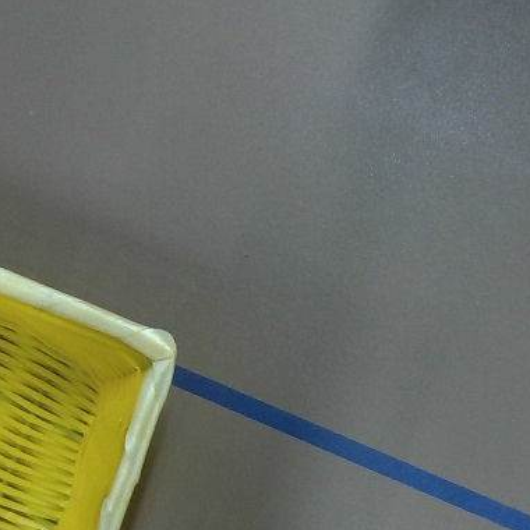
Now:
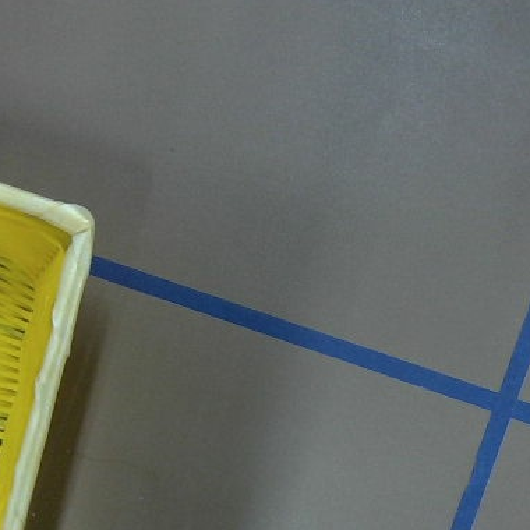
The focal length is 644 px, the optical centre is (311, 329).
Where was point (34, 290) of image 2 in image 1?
[97, 394]
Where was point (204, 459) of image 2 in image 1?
out of view
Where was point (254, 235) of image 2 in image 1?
[323, 348]
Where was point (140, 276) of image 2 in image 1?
[203, 382]
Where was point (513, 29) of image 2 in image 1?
out of view
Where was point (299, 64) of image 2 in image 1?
[380, 179]
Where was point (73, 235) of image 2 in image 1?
[154, 360]
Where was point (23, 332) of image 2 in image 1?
[81, 435]
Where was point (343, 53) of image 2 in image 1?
[426, 171]
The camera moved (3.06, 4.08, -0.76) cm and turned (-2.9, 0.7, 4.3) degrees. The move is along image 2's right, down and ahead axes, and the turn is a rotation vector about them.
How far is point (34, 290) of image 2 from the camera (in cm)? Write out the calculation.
In image 1: (97, 394)
Lens distortion: small
Without the rotation = (97, 394) rotated by (2.9, -0.7, -4.3) degrees = (93, 378)
Parallax in y = 378 - 290 = 88 px
Pixels from centre = 378 - 329 = 49 px
Depth = (focal length · move down - pixels from centre · move ahead) / parallax = (644 · 4.08 - 49 · (-0.76)) / 88 = (2627.52 - (-37.24)) / 88 = 2664.76 / 88 = 30.3 cm
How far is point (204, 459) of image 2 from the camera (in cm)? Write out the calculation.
In image 1: out of view, so can't triangulate
Depth by eye ≈ 32.7 cm
